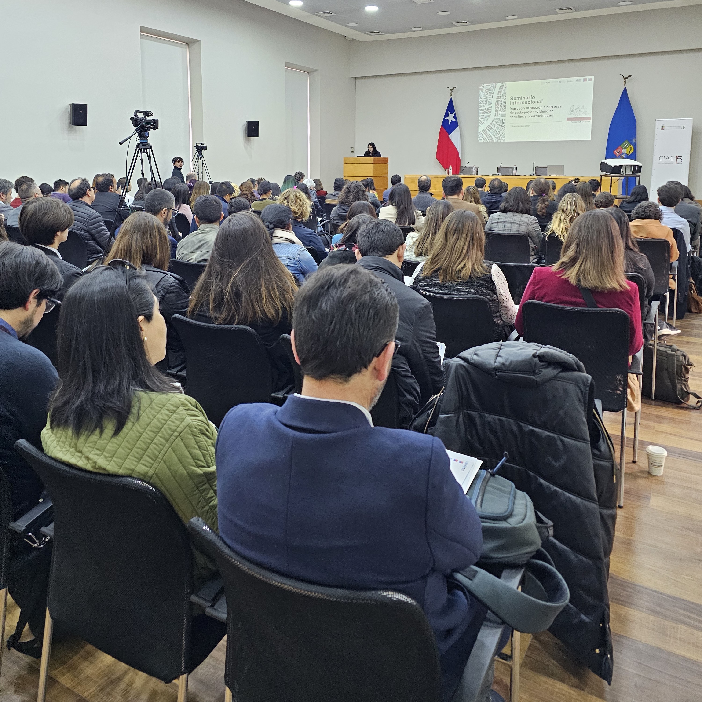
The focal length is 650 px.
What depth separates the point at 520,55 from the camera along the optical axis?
12953mm

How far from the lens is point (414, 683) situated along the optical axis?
1.03 metres

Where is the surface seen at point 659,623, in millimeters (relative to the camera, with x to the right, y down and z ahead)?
(979, 865, 2076)

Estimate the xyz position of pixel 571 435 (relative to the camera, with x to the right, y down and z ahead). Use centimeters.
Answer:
(56, 22, 167)

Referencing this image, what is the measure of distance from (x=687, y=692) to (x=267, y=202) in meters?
5.52

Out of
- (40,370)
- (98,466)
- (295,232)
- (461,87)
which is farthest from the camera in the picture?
(461,87)

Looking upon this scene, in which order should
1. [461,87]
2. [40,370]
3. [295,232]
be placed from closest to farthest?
1. [40,370]
2. [295,232]
3. [461,87]

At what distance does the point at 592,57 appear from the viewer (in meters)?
12.3

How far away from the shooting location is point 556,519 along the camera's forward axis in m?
1.75

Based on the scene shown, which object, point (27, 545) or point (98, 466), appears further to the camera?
point (27, 545)

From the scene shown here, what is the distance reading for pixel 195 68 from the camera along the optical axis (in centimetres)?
1100

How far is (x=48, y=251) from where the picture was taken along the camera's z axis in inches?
131

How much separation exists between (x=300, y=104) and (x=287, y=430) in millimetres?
13973

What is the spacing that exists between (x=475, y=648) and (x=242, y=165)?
1185cm

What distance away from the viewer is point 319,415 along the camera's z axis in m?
1.07

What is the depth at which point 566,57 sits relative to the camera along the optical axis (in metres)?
12.5

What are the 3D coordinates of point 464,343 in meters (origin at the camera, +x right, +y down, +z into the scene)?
(0.55, -0.04, 3.13)

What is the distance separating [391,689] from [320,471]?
1.21 ft

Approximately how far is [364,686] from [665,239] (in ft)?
14.9

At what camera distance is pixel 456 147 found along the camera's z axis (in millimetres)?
14039

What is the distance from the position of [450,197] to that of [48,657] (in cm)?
572

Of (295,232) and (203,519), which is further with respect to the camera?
(295,232)

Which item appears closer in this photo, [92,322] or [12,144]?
[92,322]
